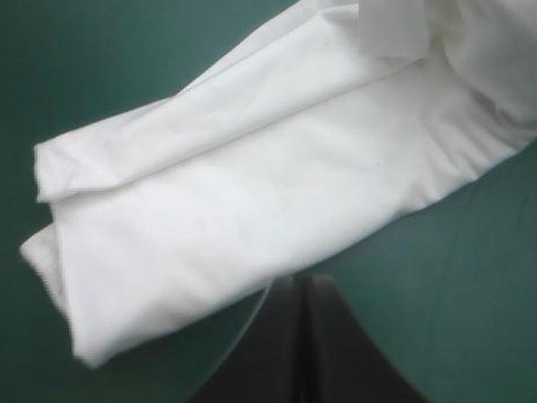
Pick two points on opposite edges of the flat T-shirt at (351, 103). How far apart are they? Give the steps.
True size ~ 15.2 cm
Edge pixels: (290, 7), (420, 210)
Apparent size = sqrt((420 - 290)**2 + (210 - 7)**2) = 241 px
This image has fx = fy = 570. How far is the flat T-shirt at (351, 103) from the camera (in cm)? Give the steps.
Depth = focal length * true size / apparent size = 570 * 15.2 / 241 = 36.0 cm
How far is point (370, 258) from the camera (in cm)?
34.8
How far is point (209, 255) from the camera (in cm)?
33.0
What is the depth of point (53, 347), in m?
0.347
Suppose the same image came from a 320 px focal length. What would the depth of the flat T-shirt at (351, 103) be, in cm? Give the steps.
Depth = focal length * true size / apparent size = 320 * 15.2 / 241 = 20.2 cm
